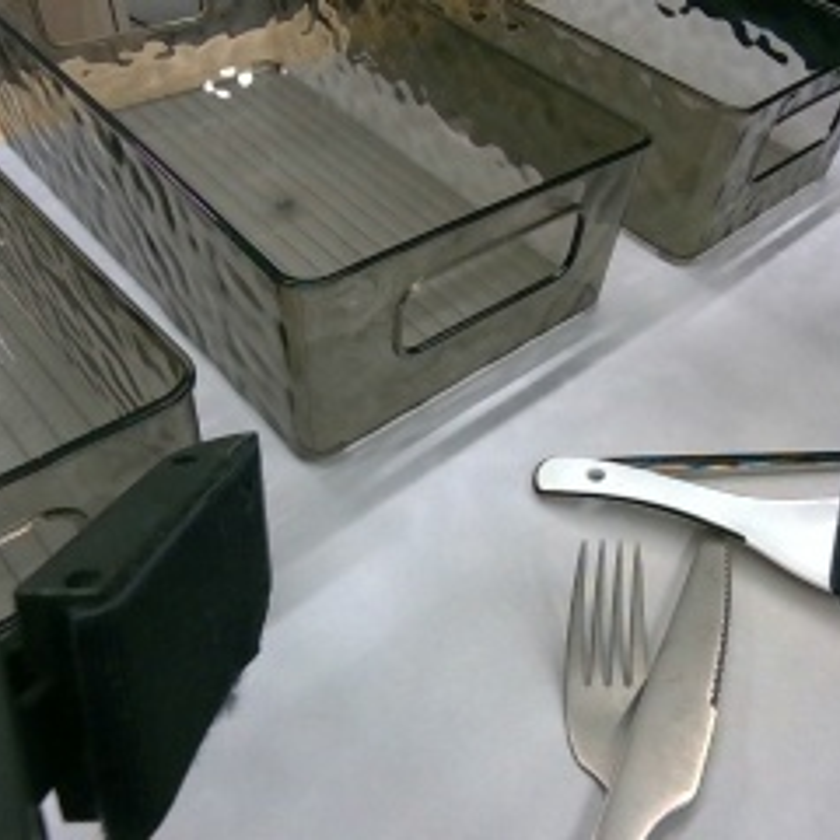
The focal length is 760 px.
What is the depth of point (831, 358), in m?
0.32
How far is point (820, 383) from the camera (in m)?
0.31
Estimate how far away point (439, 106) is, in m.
0.35
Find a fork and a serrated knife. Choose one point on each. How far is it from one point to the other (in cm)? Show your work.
Fork: at (603, 638), depth ≈ 22.4 cm
Serrated knife: at (656, 785), depth ≈ 19.3 cm
Difference across the image ≈ 3.0 cm
Depth difference = 22.4 - 19.3 = 3.1 cm
Distance = sqrt(difference across the image^2 + depth difference^2) = sqrt(3.0^2 + 3.1^2) = 4.3 cm
